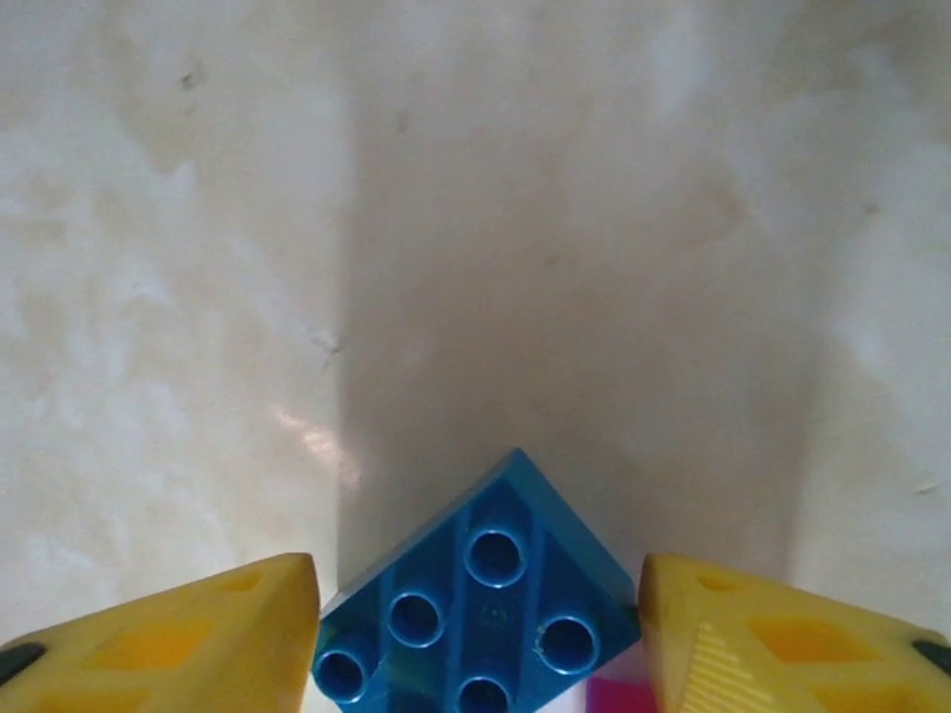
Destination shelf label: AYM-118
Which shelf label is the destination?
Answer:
The destination shelf label is AYM-118.
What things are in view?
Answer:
A blue toy brick, a bit of something pink, and two yellow gripper fingers over a pale mottled surface.
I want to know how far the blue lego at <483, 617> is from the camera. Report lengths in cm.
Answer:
roughly 8.7 cm
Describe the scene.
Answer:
Two yellow gripper fingers reach in from the lower corners, with a blue toy brick between them showing its hollow round tubes. A small patch of pink shows beside the brick near the right finger. The rest is a pale, mottled surface with a broad shadow across it.
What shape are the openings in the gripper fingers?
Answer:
The larger openings in the fingers look roughly four-sided.
